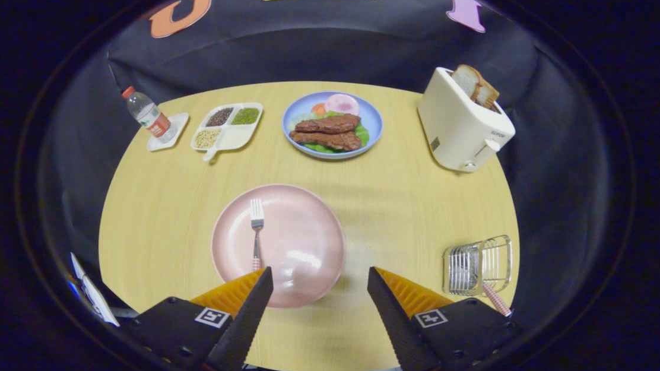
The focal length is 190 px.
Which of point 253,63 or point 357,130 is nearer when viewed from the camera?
point 357,130

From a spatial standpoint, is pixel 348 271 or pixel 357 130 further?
pixel 357 130

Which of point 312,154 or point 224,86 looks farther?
point 224,86

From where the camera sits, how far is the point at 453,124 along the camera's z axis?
26.7 cm

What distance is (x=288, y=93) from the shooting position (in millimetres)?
460

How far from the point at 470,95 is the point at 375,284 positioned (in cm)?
36.6

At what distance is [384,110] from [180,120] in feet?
1.867

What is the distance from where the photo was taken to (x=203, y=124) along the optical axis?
1.220ft

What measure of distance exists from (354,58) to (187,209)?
25.89 inches

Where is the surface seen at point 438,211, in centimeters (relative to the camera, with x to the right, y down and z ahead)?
(20.4, 5.4, 31.3)

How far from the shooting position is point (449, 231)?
0.964ft

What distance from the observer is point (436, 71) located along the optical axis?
28.4 cm

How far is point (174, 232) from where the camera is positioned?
0.256 m

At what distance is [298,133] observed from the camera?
35.0cm

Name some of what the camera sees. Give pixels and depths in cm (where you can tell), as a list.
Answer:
- plate [298,241]: 27.1 cm
- toaster [460,125]: 24.8 cm
- divided tray [238,137]: 35.7 cm
- wire cutlery holder [478,265]
- bottle [147,115]
- table [179,211]: 27.8 cm

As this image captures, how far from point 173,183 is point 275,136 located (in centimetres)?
25.7

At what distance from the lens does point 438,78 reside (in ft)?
0.936

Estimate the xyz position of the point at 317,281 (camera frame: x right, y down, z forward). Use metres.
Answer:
(-0.018, 0.155, 0.240)
